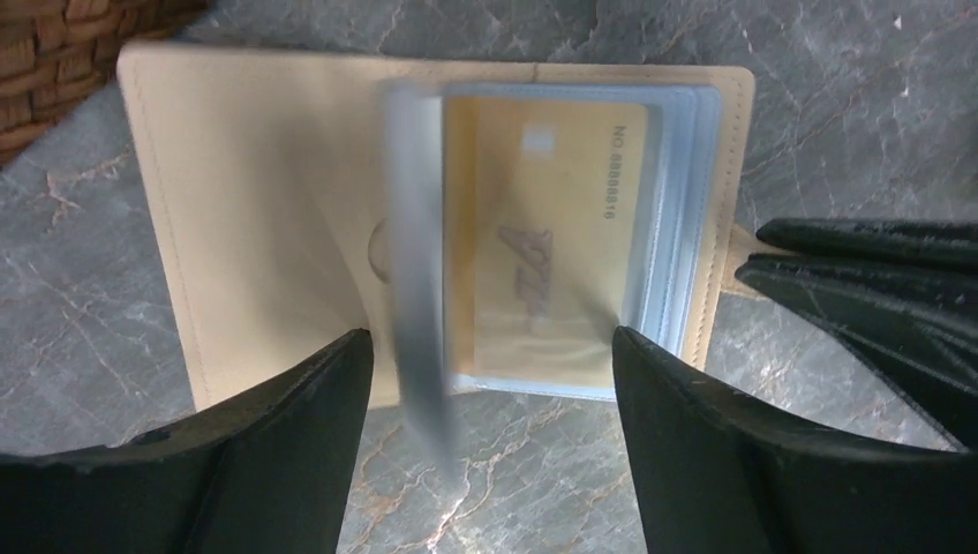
Tell me the along-axis distance from the gripper's tips to the woven basket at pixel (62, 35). Measure in cm.
=> Roughly 1.6 centimeters ahead of the tips.
Is the woven basket within 5 centimeters of the gripper's line of approach? Answer yes or no.
=> no
Where does the pale gold card at pixel (256, 121) sit, left or right, with respect to the gripper?
=> I'd say left.
Tool tip moves 2 centimeters along its heading. Still short of the pale gold card at pixel (256, 121) afterwards? Answer yes or no.
=> yes
